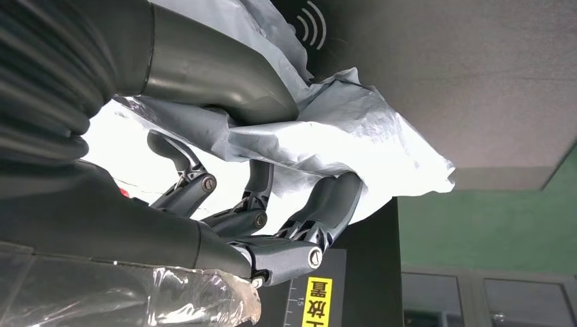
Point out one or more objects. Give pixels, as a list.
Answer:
- plastic film (327, 130)

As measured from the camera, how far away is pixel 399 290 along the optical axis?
0.783 ft
